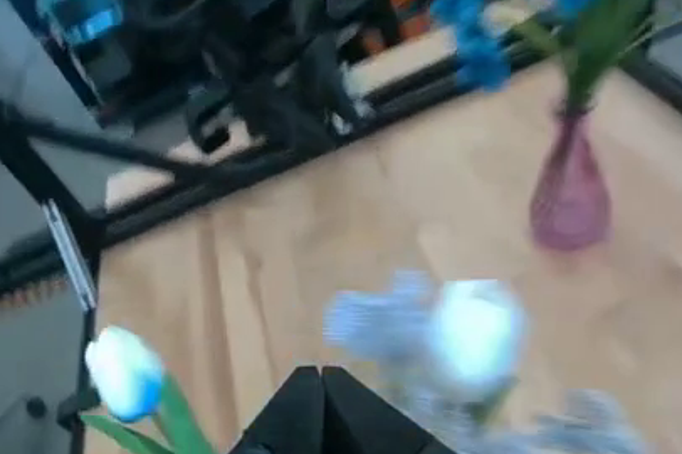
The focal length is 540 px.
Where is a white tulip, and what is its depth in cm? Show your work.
Position in the image: (125, 365)
Opposite edges: (104, 327), (148, 415)
Size in the image = sqrt((148 - 104)^2 + (415 - 327)^2) = 98 px
Real size: about 4.7 cm
Distance = focal length * real size / size in the image = 540 * 4.7 / 98 = 25.9 cm
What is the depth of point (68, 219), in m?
0.758
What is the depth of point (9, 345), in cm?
221.5
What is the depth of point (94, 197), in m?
0.817
